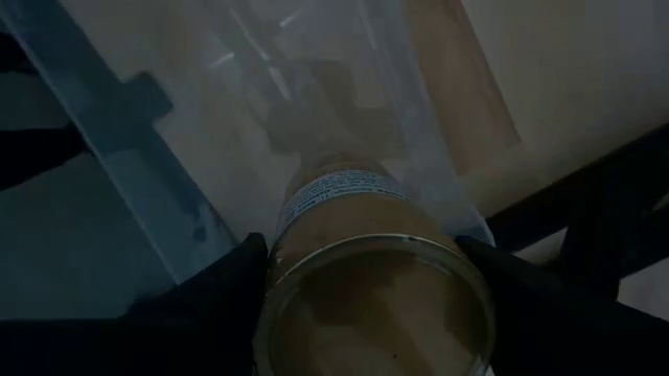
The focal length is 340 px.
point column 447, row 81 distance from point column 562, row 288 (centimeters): 16
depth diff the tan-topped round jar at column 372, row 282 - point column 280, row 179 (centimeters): -14
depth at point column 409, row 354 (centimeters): 8
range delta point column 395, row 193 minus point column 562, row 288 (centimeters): 3
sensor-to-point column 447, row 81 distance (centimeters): 20
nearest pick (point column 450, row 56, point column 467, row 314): point column 467, row 314
